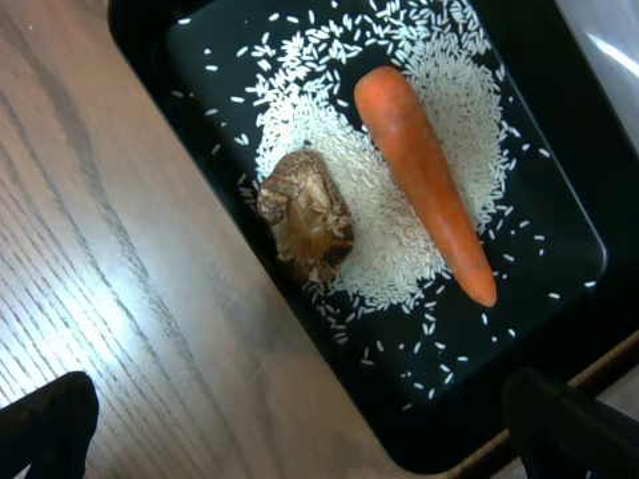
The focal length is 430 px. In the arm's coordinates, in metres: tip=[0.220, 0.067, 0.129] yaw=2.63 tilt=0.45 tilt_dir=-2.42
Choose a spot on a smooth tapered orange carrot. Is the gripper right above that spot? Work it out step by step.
Smooth tapered orange carrot: at (392, 111)
Spot straight below the gripper: (259, 292)
Offset right in the image: about 0.062 m
Offset up in the image: about 0.092 m
Image right, in the arm's axes = (cos(yaw), sin(yaw)) = (cos(2.63), sin(2.63)) = (-0.872, 0.490)
Image up, in the arm's axes = (-sin(yaw), cos(yaw)) = (-0.490, -0.872)
Move = offset right * image right + offset up * image up = 0.062 * (-0.872, 0.490) + 0.092 * (-0.490, -0.872) = (-0.099, -0.050) m
New position = tip + move = (0.220, 0.067) + (-0.099, -0.050) = (0.121, 0.017) m
Length of the move = sqrt((-0.099)^2 + (-0.050)^2) = 0.111 m
Lined up (within 0.02 m)? 0.111 >= 0.02, so no
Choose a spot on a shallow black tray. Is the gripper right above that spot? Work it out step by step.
Shallow black tray: at (583, 194)
Spot straight below the gripper: (259, 292)
Offset right in the image: about 0.188 m
Offset up in the image: about 0.056 m
Image right, in the arm's axes = (cos(yaw), sin(yaw)) = (cos(2.63), sin(2.63)) = (-0.872, 0.490)
Image up, in the arm's axes = (-sin(yaw), cos(yaw)) = (-0.490, -0.872)
Move = offset right * image right + offset up * image up = 0.188 * (-0.872, 0.490) + 0.056 * (-0.490, -0.872) = (-0.191, 0.043) m
New position = tip + move = (0.220, 0.067) + (-0.191, 0.043) = (0.029, 0.110) m
Length of the move = sqrt((-0.191)^2 + 0.043^2) = 0.196 m
Lined up (within 0.02 m)? 0.196 >= 0.02, so no
